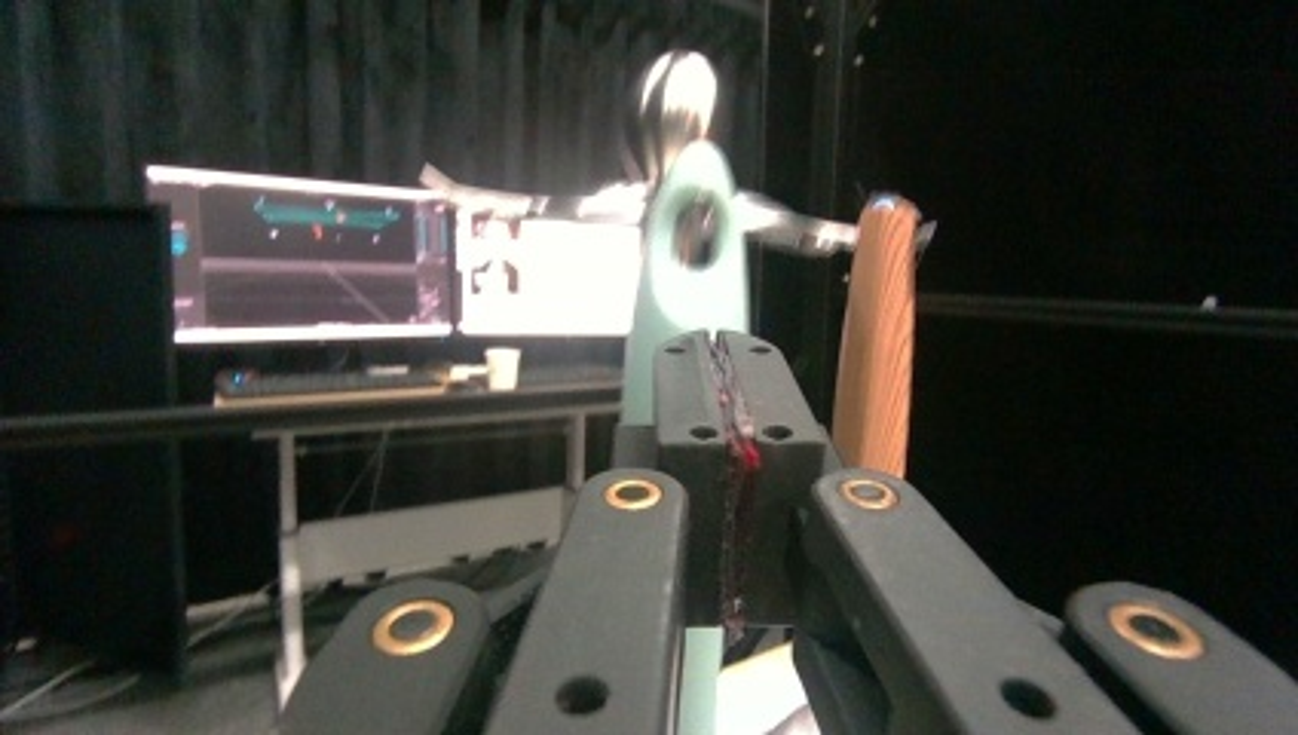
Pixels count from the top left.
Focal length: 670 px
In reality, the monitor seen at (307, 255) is 0.3 metres wide.
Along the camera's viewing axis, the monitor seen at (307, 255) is 1.4 metres out.
